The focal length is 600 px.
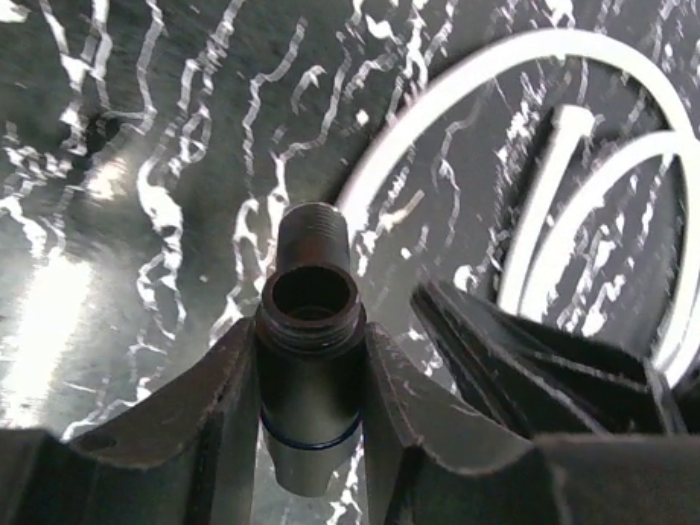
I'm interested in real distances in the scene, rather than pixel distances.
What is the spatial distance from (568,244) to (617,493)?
1.484 ft

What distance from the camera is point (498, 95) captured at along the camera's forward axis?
383 mm

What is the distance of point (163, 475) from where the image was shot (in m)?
0.051

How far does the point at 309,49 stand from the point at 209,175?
0.272ft

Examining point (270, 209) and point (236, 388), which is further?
point (270, 209)

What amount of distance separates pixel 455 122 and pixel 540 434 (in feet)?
0.767

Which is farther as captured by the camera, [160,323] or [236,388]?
[160,323]

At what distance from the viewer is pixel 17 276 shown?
0.248m

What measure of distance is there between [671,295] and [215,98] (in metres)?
0.489

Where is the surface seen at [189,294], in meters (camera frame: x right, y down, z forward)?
(-0.081, 0.016, 0.297)

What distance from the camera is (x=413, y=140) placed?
1.159ft

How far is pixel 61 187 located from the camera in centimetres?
24.9

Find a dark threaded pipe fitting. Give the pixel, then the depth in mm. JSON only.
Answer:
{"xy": [312, 282], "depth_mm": 129}

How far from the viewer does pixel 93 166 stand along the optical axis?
254mm

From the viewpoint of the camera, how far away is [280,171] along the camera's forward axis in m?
0.308

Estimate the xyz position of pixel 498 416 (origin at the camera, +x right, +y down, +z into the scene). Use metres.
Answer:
(0.048, 0.050, 0.196)

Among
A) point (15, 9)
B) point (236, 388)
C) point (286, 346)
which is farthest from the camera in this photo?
point (15, 9)

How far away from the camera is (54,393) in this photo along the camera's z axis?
270 millimetres
